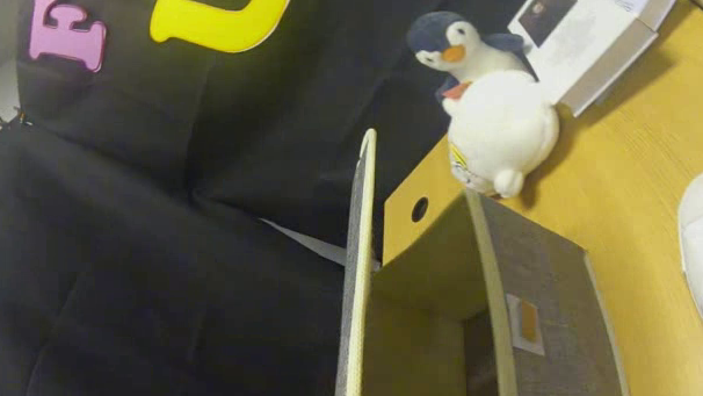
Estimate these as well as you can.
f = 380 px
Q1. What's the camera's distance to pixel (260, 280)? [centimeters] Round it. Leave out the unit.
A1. 99

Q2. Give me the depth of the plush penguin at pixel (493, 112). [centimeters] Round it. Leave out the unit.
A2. 44

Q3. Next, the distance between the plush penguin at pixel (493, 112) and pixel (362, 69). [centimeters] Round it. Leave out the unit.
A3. 44

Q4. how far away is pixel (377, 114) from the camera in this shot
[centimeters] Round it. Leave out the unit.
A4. 87

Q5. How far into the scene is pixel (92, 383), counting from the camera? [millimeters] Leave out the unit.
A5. 607

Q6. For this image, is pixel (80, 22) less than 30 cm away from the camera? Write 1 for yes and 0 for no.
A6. 0

